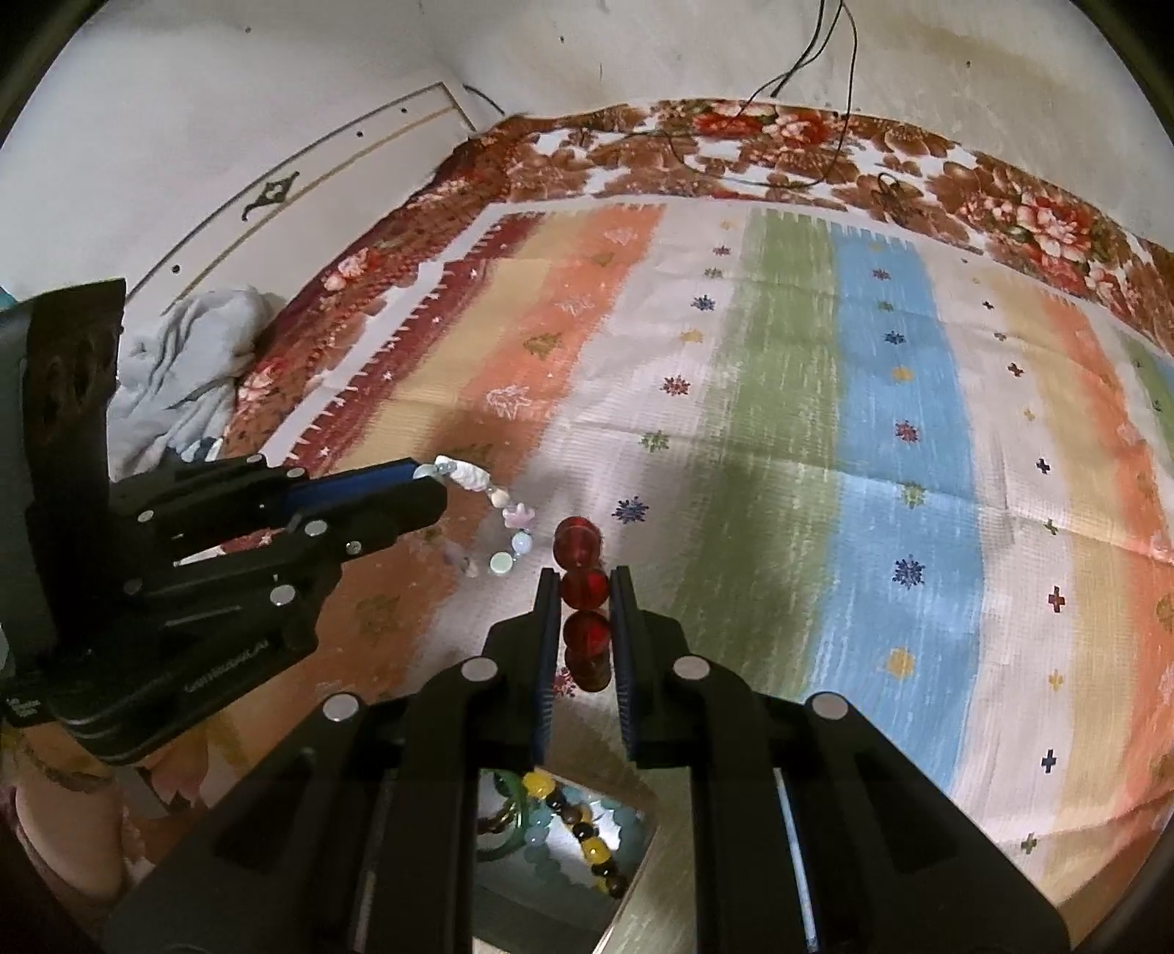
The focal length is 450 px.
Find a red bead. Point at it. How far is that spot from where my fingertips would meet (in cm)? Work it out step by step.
Where the fingertips would meet: pixel (591, 599), depth: about 12.9 cm
Red bead: pixel (577, 538), depth: about 12.5 cm
Ahead = object depth - fingertip depth = 12.5 - 12.9 = -0.4 cm
Right of the fingertips: about -0.4 cm
Down from the fingertips: about -1.9 cm
Distance = sqrt(ahead^2 + right^2 + down^2) = sqrt((-0.4)^2 + (-0.4)^2 + (-1.9)^2) = 2.0 cm
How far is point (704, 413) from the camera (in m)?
0.330
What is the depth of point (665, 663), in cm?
8.2
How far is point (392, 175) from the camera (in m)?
0.771
